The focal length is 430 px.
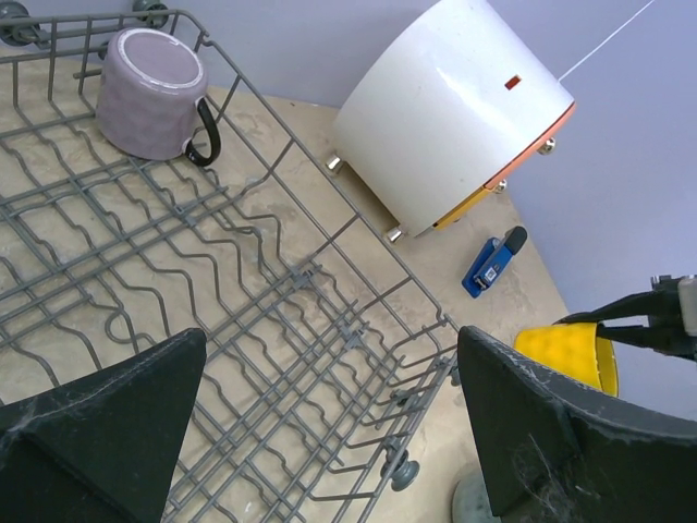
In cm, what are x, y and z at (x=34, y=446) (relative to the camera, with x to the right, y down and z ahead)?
(-5.2, 2.9, 6.8)

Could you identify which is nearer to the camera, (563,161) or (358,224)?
(358,224)

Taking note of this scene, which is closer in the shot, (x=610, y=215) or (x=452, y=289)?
(x=452, y=289)

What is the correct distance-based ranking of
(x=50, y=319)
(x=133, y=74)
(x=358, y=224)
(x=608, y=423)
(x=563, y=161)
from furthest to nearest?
1. (x=563, y=161)
2. (x=358, y=224)
3. (x=133, y=74)
4. (x=50, y=319)
5. (x=608, y=423)

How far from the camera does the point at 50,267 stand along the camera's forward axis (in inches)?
13.05

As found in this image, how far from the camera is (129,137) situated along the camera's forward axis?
39.0 centimetres

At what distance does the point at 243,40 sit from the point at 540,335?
0.470m

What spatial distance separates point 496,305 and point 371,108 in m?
0.363

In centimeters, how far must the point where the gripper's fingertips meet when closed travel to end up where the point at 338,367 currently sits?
30.6

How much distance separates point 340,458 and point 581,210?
63.8cm

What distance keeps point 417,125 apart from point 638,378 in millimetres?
614

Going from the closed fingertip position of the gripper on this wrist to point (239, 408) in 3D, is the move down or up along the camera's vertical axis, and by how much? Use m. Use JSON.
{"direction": "down", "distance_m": 0.100}

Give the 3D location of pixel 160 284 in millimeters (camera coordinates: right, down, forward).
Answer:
(-173, 18, 378)

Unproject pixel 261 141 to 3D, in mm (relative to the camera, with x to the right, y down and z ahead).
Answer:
(-115, -155, 527)

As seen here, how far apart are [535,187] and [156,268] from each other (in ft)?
2.376

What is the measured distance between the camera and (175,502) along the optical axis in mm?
311

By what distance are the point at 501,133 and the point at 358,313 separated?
241 millimetres

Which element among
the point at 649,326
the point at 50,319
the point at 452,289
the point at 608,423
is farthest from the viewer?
the point at 452,289

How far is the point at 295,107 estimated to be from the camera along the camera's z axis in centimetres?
59.2

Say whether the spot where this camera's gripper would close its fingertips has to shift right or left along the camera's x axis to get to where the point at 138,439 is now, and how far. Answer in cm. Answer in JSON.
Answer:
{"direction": "left", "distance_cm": 4.4}

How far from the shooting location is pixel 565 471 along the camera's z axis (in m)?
0.075

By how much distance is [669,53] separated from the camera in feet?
2.175

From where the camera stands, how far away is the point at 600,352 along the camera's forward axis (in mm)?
447

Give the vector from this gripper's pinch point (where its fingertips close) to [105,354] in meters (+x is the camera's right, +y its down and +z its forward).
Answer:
(-0.187, 0.045, 0.181)

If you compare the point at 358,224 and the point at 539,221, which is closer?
the point at 358,224

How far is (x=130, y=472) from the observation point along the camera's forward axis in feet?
0.318

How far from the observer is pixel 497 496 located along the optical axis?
109 millimetres
